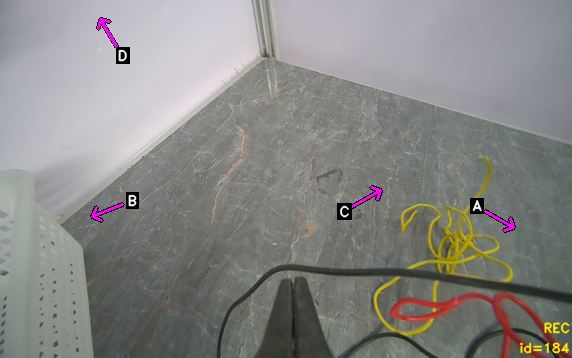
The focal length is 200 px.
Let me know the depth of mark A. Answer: 0.238 m
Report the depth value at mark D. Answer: 0.274 m
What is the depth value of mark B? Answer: 0.288 m
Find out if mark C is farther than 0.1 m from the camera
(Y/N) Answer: Y
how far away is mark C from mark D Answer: 0.443 m
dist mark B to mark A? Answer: 0.553 m
